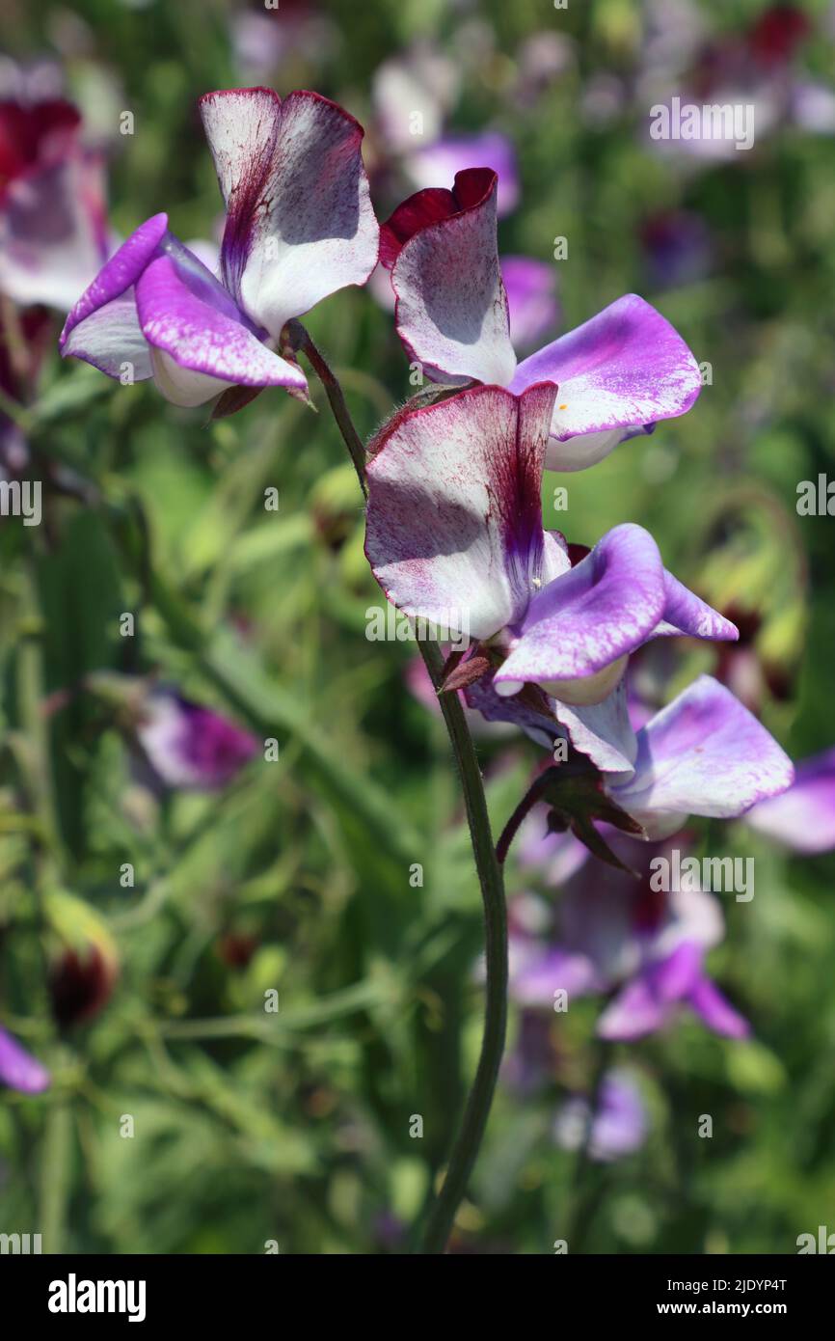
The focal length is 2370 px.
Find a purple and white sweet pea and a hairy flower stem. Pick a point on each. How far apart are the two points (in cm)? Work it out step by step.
Purple and white sweet pea: pixel (508, 554), depth ≈ 23.6 cm
Hairy flower stem: pixel (484, 872), depth ≈ 23.9 cm
Difference across the image ≈ 3.2 cm
Depth difference = 23.9 - 23.6 = 0.3 cm
Straight-line distance = √(difference across the image² + depth difference²) = √(3.2² + 0.3²) = 3.2 cm
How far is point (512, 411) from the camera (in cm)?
22.8
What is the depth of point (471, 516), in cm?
23.2
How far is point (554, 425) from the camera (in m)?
0.24
